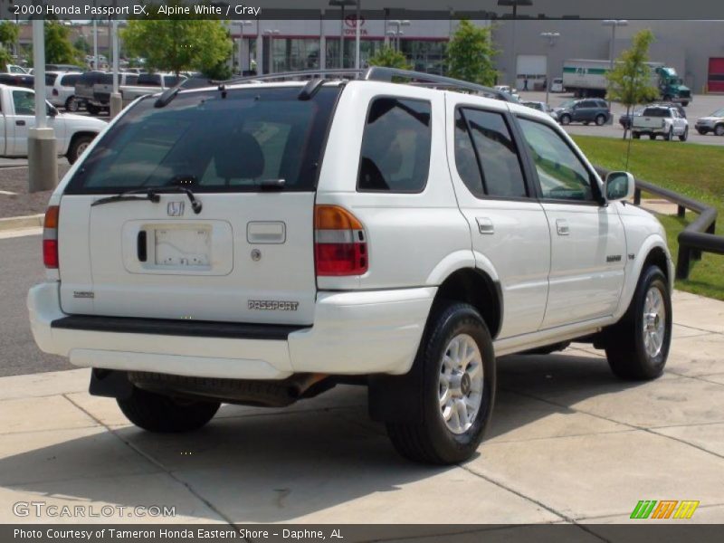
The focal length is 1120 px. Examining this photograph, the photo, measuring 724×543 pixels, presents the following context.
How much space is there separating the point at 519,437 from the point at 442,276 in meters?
1.39

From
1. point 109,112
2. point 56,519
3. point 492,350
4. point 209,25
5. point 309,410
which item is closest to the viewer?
point 56,519

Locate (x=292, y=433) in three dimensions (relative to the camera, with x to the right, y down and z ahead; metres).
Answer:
(-0.41, 0.96, 6.62)

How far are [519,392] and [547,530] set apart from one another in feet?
9.51

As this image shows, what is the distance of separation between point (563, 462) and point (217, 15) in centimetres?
5354

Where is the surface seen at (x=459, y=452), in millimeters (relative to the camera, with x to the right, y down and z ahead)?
(500, 927, 5738)

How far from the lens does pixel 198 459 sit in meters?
6.02

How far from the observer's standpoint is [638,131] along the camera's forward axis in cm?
5391

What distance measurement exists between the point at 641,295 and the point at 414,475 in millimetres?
2933

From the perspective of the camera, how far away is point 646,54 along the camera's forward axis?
49844mm

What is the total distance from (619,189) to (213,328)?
11.2 feet

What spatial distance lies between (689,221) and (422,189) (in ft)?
47.7

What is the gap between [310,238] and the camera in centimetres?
514

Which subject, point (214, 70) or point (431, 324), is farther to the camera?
point (214, 70)

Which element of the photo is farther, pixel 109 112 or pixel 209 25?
pixel 209 25

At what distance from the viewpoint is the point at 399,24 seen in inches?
2842

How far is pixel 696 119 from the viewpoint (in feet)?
258

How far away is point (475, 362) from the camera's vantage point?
5969 mm

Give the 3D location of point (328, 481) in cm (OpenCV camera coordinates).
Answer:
(-16, 105, 558)

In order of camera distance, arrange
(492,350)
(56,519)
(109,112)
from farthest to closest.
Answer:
1. (109,112)
2. (492,350)
3. (56,519)

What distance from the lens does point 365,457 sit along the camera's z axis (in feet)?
19.8

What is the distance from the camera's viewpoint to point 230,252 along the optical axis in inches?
209

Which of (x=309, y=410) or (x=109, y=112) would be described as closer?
(x=309, y=410)
